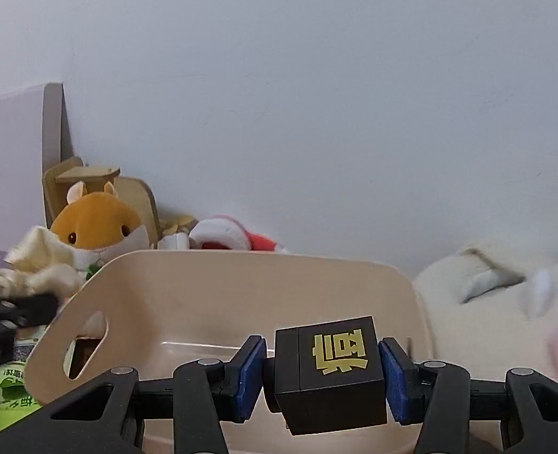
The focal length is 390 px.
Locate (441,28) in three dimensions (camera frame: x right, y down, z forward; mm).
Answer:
(169, -220, 371)

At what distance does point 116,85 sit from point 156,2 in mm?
140

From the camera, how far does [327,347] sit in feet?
0.432

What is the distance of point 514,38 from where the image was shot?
0.345m

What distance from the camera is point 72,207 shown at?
39.1cm

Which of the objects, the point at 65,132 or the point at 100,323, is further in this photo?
the point at 65,132

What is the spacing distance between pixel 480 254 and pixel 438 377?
0.356 meters

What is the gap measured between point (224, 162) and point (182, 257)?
0.187m

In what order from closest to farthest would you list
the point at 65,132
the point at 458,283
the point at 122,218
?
1. the point at 458,283
2. the point at 122,218
3. the point at 65,132

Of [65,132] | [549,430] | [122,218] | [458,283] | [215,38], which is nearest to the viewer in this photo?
[549,430]

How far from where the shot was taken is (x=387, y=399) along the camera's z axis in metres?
0.116

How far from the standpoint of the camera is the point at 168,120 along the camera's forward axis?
0.534 meters

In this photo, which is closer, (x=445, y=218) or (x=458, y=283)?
(x=458, y=283)

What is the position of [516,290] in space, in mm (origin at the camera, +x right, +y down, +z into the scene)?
(194, 51, 286)

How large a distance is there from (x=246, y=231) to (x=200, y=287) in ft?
0.582

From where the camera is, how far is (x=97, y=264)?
1.250 ft

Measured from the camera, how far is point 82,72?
1.792 ft

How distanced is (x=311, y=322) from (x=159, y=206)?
330 mm

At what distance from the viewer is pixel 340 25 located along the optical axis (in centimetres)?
40.8

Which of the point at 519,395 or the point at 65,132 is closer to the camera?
the point at 519,395

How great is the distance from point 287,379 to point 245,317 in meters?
0.287

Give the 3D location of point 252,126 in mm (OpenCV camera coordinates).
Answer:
(-36, -127, 498)

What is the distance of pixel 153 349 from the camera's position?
42.0 centimetres
